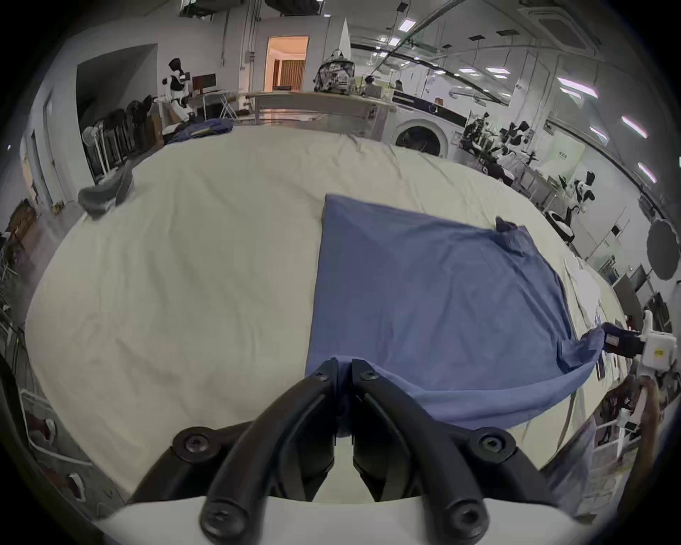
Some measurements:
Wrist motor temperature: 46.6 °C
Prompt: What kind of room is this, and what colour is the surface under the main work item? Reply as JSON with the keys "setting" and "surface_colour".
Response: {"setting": "indoor lab or workshop", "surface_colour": "cream"}

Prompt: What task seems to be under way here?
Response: Folding or spreading a cloth

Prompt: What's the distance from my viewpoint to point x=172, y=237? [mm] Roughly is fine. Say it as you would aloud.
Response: Two hundred fifty millimetres.

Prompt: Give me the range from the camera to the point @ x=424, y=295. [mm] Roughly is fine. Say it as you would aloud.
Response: Two hundred seventy-one millimetres.

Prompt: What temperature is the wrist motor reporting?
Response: The wrist motor is reporting 46.6 °C.

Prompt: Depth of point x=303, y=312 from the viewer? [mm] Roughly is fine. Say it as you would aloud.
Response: Two hundred twenty-eight millimetres.

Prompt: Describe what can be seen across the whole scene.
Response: A wide fisheye view looks past a black two-fingered gripper onto a large cream-coloured surface with a blue cloth spread over it. Another gripper at the right holds a corner of the cloth. Behind are a front-loading washing machine, several black-and-white robots or robot-like machines, and bright ceiling lights.

